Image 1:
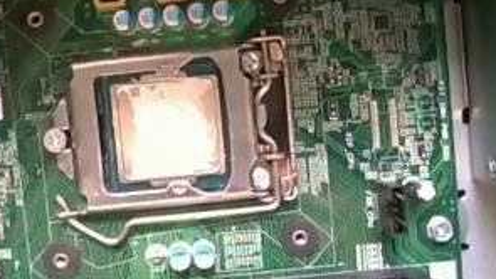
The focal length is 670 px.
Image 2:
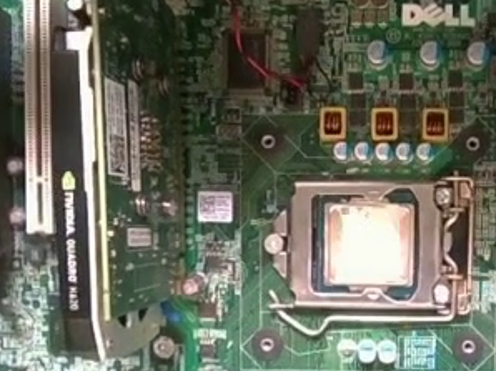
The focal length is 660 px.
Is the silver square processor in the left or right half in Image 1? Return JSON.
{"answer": "left"}
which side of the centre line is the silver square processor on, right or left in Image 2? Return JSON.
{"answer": "right"}
